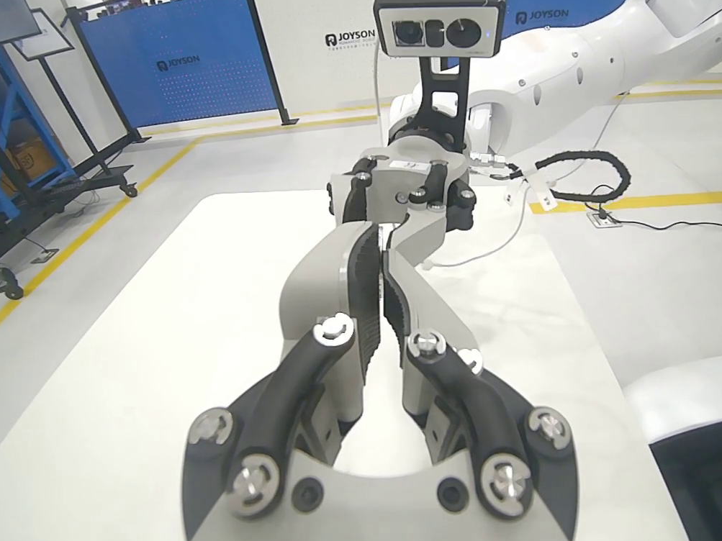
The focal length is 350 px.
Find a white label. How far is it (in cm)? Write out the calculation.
Position in the image: (396, 162)
Edge pixels: (390, 163), (430, 168)
Apparent size = √((430 − 390)² + (168 − 163)²) = 40 px
Real size ≈ 2.7 cm
Depth = focal length × real size ÷ apparent size = 350 × 2.7 ÷ 40 = 23.6 cm
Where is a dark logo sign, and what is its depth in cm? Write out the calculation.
Position in the image: (525, 18)
Edge pixels: (516, 17), (567, 15)
Apparent size = √((567 − 516)² + (17 − 15)²) = 51 px
Real size ≈ 40.5 cm
Depth = focal length × real size ÷ apparent size = 350 × 40.5 ÷ 51 = 277.9 cm
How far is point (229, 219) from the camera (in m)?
0.587
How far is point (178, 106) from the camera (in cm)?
312.4
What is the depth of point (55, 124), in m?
2.476
